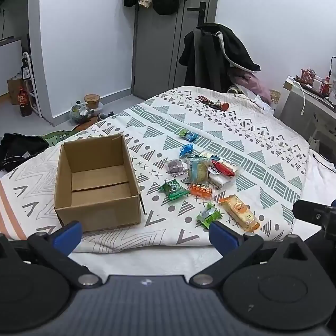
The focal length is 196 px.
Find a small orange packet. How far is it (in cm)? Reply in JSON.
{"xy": [201, 189], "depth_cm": 44.3}
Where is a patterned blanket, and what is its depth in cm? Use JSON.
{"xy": [266, 163], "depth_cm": 55.6}
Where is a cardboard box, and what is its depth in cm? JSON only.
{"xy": [98, 184], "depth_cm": 47.8}
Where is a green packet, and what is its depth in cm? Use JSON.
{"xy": [173, 188], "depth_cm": 43.8}
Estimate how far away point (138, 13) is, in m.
1.359
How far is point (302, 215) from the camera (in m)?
0.141
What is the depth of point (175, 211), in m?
0.422
